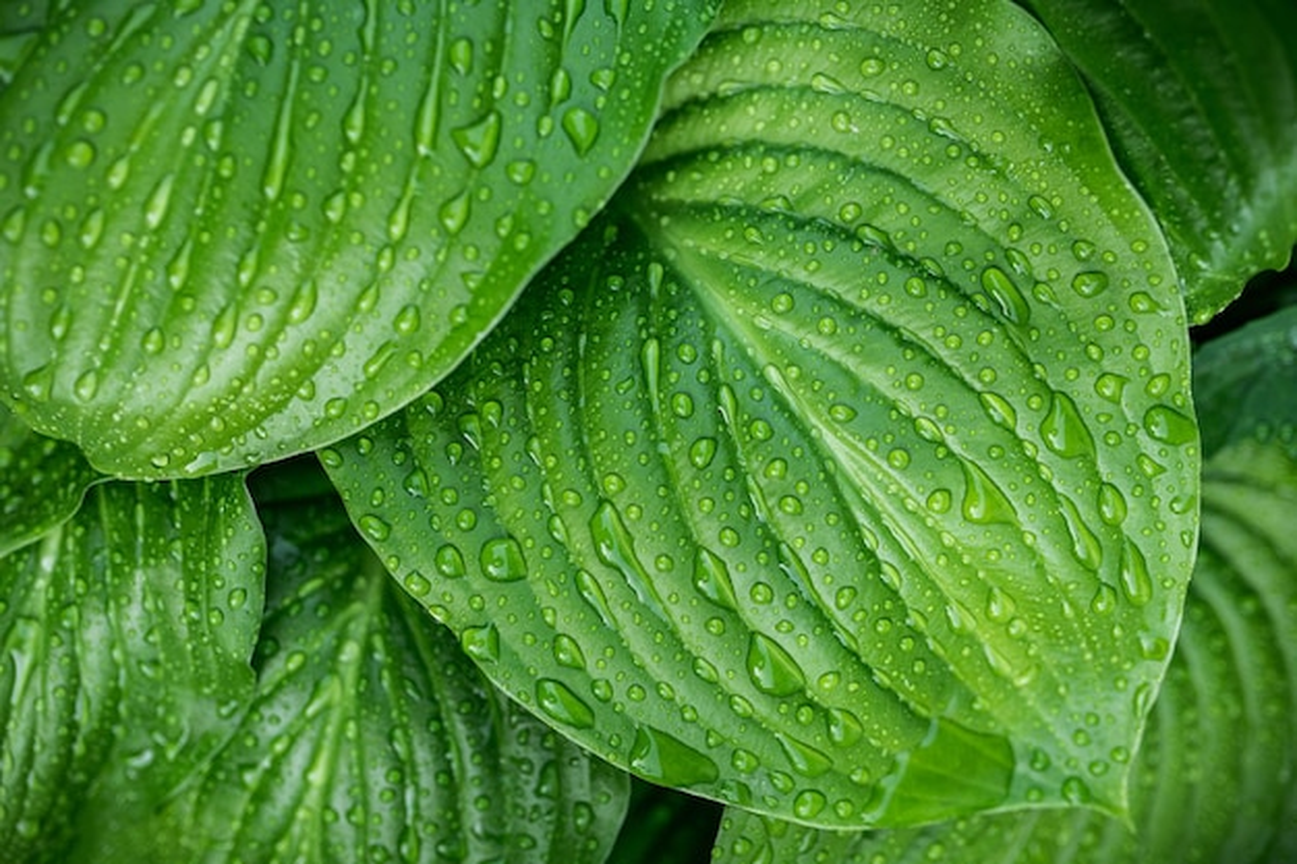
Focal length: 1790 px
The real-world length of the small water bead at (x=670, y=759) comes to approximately 1.6 cm.
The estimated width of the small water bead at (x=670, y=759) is 0.8 cm.
